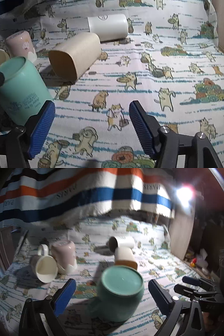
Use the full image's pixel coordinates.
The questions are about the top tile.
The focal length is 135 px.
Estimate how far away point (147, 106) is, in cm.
18.5
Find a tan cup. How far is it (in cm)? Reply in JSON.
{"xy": [75, 55], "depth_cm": 23.8}
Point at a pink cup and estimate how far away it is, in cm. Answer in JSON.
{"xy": [22, 46], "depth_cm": 33.5}
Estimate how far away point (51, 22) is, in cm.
48.8
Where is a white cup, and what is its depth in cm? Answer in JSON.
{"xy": [108, 27], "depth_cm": 35.8}
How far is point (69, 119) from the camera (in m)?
0.194
